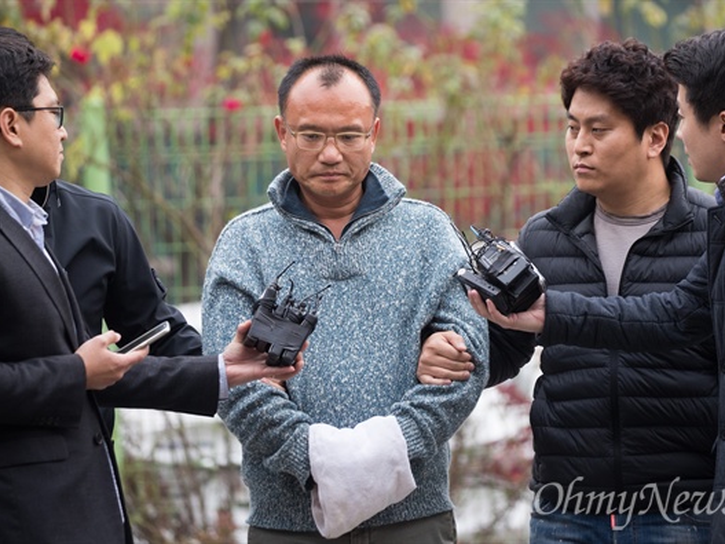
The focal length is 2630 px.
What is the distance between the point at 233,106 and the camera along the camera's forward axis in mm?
12748

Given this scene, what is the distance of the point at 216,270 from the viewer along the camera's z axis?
24.1 ft

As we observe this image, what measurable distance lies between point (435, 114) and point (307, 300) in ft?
21.4

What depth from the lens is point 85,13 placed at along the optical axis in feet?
45.5

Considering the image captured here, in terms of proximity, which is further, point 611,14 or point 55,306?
point 611,14

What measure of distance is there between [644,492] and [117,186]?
5.90 metres

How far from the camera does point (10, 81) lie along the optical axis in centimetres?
632

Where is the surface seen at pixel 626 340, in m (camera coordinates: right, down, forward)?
(0.72, 0.19, 7.18)

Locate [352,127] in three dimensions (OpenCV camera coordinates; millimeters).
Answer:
(-27, -409, 7441)

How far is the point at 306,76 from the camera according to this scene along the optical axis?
7.56 meters

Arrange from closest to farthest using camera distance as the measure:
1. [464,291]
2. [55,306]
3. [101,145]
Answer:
1. [55,306]
2. [464,291]
3. [101,145]

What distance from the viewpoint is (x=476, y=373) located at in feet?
23.9

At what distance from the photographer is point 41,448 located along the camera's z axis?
606 cm

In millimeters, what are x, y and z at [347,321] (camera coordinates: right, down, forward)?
(-42, 137, 7277)

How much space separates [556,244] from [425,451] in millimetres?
953

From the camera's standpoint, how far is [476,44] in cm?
1427

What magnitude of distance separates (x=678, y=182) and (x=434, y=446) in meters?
1.21

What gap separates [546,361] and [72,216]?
146 cm

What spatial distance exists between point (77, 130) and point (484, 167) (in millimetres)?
2157

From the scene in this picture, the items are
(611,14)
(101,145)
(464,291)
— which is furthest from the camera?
(611,14)

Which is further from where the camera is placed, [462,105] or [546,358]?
[462,105]

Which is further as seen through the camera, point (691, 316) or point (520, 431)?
point (520, 431)

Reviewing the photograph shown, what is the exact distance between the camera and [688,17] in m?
15.4
